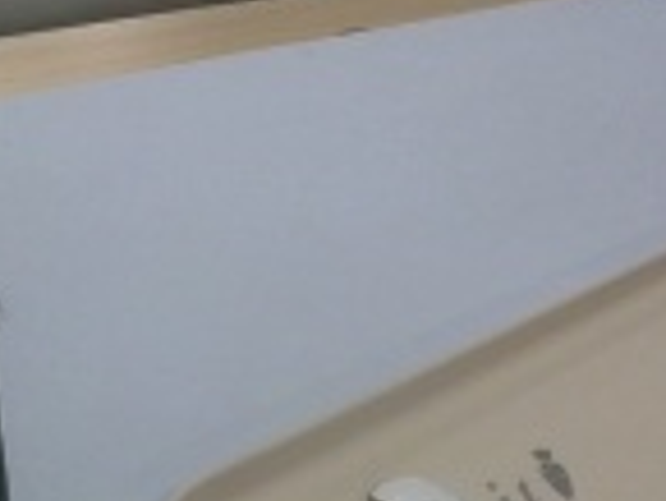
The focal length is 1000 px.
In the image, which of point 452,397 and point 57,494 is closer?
point 57,494

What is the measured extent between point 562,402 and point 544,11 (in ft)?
1.19

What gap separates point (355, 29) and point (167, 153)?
22.6 cm

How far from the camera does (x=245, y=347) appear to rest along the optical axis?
0.32 m

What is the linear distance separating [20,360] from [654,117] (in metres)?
0.35

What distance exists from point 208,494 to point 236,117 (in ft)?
0.74

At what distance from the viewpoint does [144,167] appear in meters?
0.40

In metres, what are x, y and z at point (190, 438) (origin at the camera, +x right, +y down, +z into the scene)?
(-0.040, 0.054, 0.284)

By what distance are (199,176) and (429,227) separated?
93mm

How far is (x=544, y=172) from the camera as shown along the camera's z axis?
1.464ft

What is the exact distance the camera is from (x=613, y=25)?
2.022 feet

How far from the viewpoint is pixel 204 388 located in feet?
0.99

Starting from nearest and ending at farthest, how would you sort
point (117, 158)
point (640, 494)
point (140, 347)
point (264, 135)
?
point (640, 494)
point (140, 347)
point (117, 158)
point (264, 135)

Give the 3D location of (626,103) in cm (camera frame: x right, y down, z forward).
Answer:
(15.5, -7.7, 52.4)

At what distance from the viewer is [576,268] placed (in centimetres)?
38.6

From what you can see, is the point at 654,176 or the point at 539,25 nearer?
the point at 654,176

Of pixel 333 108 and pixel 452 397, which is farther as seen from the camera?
pixel 333 108

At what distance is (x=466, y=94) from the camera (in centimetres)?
50.4

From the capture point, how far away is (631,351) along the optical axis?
34.4 cm

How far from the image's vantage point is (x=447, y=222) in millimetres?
400

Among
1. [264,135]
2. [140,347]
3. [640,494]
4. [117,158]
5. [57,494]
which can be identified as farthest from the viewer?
[264,135]

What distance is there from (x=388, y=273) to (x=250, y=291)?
0.05 meters

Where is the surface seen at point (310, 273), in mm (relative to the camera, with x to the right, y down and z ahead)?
(-8, 8, 357)
